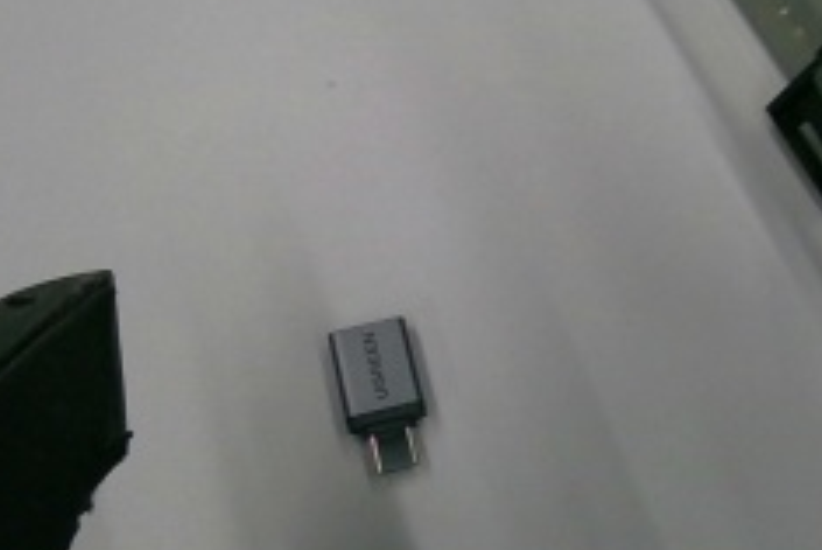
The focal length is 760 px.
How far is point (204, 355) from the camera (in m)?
0.144
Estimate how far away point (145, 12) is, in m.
0.174
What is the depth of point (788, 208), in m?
0.157
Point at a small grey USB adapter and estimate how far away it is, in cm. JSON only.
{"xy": [383, 397], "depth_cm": 13.5}
